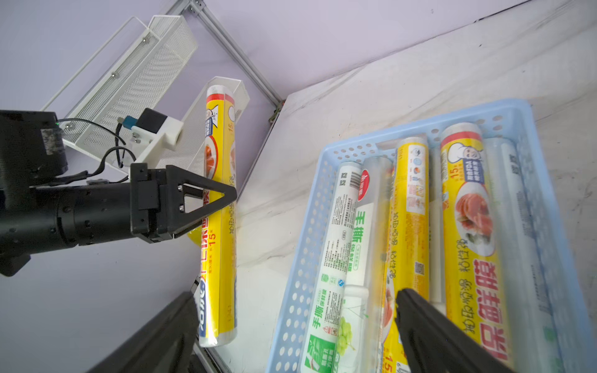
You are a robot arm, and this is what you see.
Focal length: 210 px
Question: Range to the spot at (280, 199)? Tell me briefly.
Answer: Looks like 524 millimeters.

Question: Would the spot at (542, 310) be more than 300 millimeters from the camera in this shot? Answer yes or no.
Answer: No

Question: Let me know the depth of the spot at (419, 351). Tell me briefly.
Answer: About 78 millimeters from the camera.

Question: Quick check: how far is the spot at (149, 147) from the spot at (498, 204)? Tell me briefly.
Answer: Roughly 395 millimeters.

